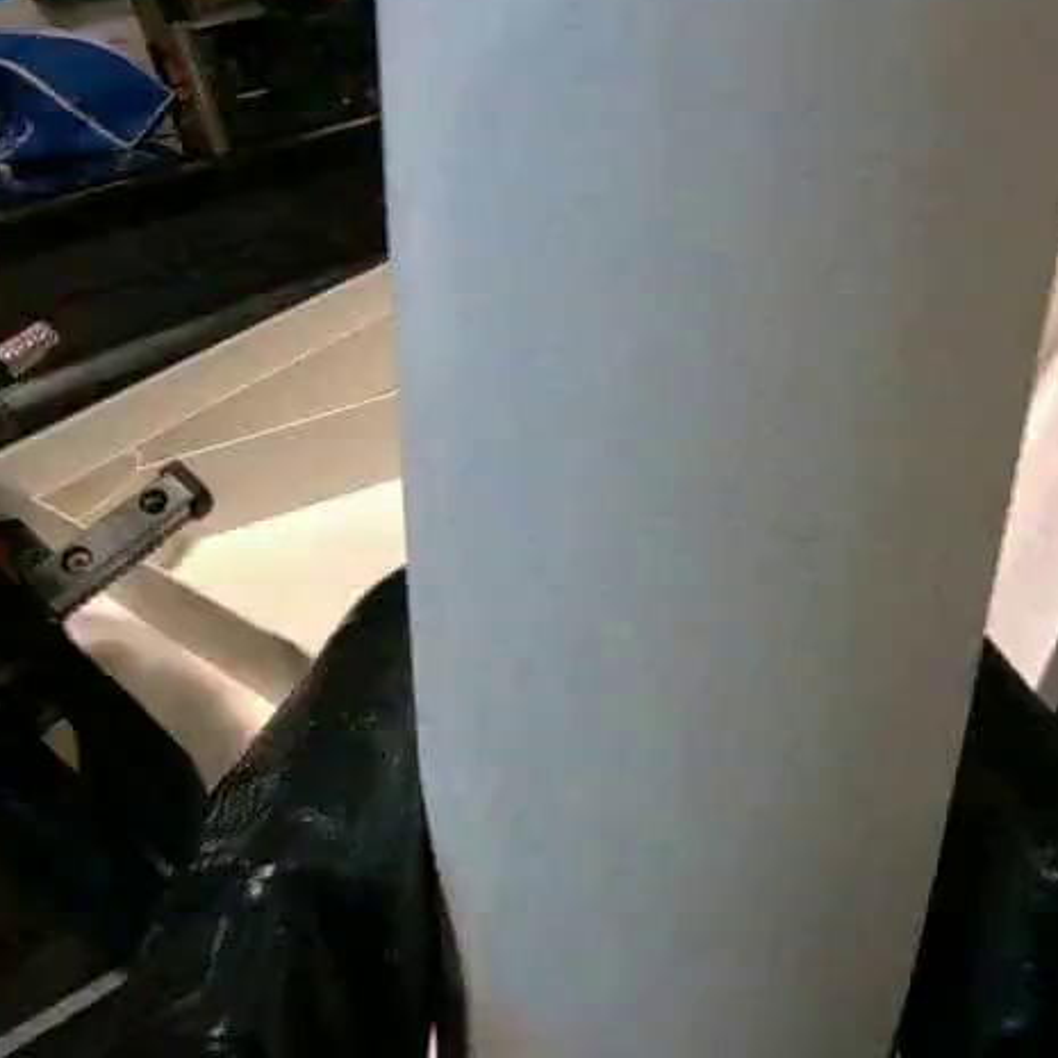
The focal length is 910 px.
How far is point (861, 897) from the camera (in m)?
0.069
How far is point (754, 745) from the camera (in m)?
0.061
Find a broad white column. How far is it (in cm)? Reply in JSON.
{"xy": [747, 492], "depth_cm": 5.6}
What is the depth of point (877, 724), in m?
0.063
